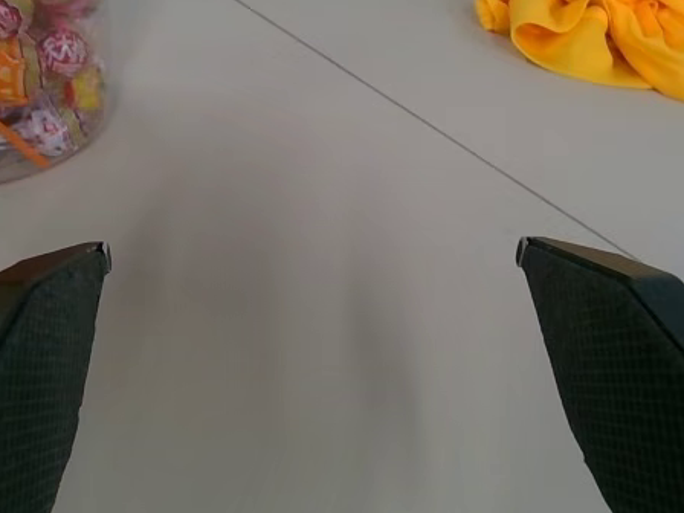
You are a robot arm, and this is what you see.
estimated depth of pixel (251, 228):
22.6 cm
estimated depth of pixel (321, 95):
32.5 cm
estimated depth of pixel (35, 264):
7.9 cm
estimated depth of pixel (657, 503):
7.2 cm
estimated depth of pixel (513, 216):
27.3 cm
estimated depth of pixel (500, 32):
47.3 cm
